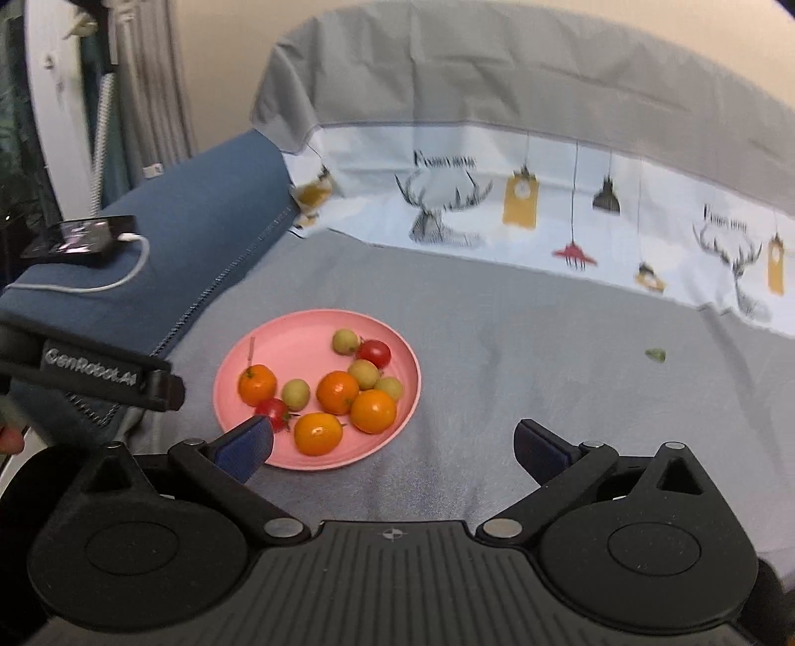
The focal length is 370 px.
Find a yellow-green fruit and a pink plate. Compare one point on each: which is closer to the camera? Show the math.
Yellow-green fruit: at (296, 393), depth ≈ 33.0 cm
Pink plate: at (293, 344), depth ≈ 39.9 cm
Comparison: 33.0 < 39.9
Closer: yellow-green fruit
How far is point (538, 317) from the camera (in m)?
0.45
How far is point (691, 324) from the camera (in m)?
0.42
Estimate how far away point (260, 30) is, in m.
0.66
